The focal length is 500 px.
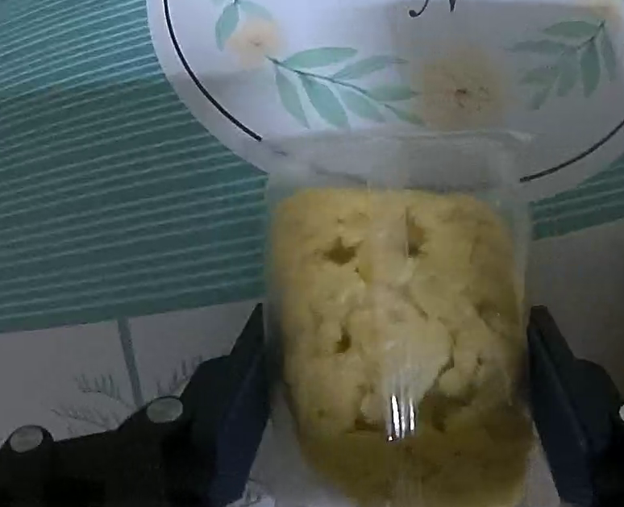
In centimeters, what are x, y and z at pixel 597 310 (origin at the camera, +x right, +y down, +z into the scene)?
(8.0, 1.8, 12.4)

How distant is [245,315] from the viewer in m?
0.133

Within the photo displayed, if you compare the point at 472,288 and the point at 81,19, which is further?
the point at 81,19

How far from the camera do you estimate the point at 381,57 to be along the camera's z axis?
0.142 metres

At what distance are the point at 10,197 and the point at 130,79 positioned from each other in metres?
0.058

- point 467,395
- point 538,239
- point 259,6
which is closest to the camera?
point 467,395

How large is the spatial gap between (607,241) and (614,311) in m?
0.021

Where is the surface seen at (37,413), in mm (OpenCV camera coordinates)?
(-88, 52, 134)

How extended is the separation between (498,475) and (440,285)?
45 mm

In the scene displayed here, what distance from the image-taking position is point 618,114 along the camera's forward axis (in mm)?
133

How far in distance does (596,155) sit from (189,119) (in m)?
0.126

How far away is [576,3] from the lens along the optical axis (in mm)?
140

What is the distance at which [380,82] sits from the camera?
0.141 metres

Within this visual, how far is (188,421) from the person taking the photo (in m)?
0.084

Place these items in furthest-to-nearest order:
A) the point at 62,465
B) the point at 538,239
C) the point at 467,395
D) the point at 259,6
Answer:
the point at 259,6 > the point at 538,239 > the point at 467,395 > the point at 62,465

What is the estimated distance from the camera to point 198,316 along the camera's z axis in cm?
13.4

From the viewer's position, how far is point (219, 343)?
0.435ft

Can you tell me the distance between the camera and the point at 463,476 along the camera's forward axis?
9.7 cm

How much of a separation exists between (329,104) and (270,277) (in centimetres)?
5.7

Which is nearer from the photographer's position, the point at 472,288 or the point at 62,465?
the point at 62,465

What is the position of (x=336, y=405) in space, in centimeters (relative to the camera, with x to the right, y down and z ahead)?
(0.4, 3.2, 10.1)

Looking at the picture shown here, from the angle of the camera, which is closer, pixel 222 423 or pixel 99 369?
pixel 222 423

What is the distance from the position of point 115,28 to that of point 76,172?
53 millimetres
